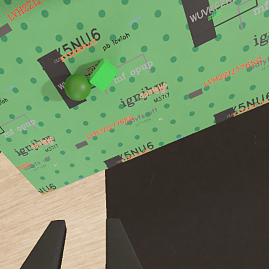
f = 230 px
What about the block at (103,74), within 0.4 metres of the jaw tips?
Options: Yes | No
Yes
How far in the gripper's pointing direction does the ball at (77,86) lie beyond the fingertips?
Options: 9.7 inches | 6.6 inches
9.7 inches
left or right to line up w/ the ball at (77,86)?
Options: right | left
left
